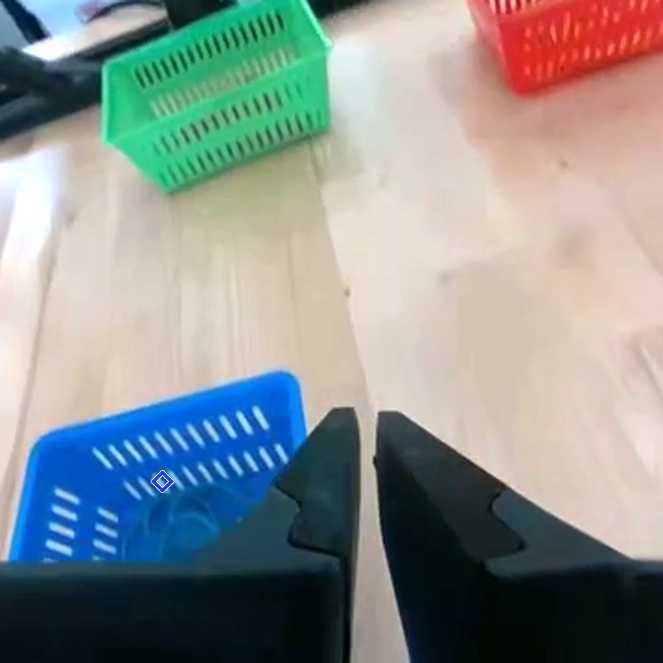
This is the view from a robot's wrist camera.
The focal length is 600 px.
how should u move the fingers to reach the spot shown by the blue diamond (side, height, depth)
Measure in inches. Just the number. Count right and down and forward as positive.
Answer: -3.0, +3.7, +4.8
